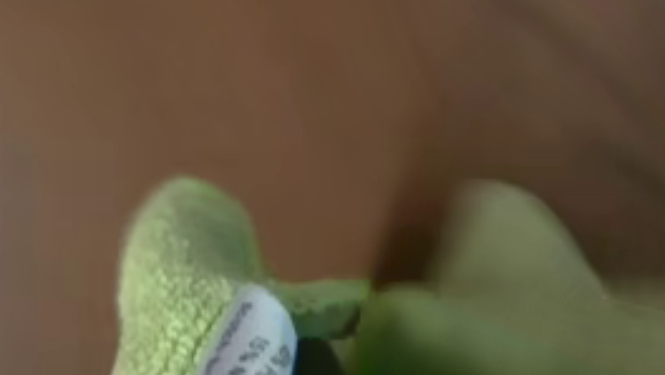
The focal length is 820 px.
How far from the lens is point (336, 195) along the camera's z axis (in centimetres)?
37.3

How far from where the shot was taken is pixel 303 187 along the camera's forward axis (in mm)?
368

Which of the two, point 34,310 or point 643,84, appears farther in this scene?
point 643,84

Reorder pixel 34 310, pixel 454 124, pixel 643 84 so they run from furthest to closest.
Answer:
pixel 643 84 > pixel 454 124 > pixel 34 310

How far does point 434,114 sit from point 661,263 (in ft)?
0.449

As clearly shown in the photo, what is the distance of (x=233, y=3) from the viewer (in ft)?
1.193

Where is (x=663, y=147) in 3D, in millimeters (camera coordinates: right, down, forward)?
(166, -21, 425)

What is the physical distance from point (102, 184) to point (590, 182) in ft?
0.767

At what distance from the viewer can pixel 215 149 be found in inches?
14.08

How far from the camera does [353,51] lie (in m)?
0.379

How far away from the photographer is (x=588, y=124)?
0.413 metres

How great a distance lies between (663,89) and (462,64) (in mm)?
112

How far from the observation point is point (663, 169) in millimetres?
424

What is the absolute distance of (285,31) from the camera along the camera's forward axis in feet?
1.214

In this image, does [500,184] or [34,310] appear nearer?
[34,310]

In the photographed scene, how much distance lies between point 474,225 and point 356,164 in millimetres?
64

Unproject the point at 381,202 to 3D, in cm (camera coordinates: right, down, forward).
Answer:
(2.2, 0.6, 37.9)

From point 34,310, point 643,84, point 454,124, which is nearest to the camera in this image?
point 34,310

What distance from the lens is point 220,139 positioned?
35.9 centimetres

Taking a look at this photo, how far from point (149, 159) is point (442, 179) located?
13.6 cm

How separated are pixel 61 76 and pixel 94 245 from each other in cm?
7.3

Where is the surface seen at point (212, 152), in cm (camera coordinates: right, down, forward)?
(-5.3, -1.6, 35.7)
